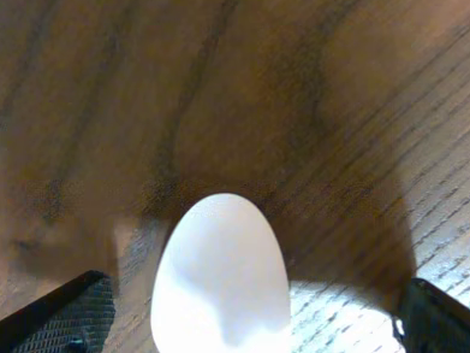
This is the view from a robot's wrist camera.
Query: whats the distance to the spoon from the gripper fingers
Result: 0.9cm
